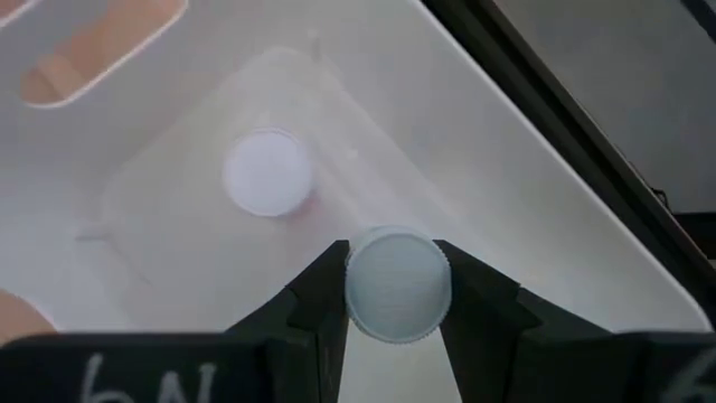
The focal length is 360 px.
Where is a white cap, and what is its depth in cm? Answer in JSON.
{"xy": [398, 284], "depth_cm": 8.4}
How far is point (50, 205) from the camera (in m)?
0.139
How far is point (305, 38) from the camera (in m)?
0.170
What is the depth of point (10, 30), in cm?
8.7
